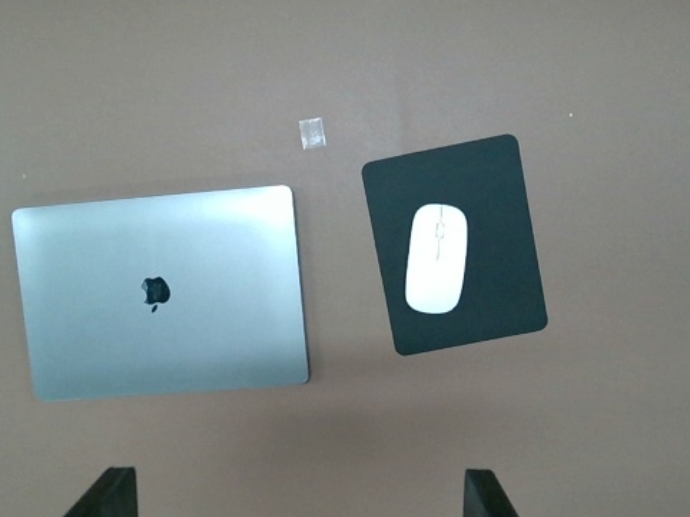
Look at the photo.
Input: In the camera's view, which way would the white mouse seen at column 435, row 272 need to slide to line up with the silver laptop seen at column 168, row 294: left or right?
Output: left
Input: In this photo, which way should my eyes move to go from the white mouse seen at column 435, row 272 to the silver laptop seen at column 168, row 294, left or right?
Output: left
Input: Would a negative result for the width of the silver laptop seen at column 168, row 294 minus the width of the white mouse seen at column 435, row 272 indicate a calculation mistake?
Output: yes
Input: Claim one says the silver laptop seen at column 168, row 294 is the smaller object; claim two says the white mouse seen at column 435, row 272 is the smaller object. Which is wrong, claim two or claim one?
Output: claim one
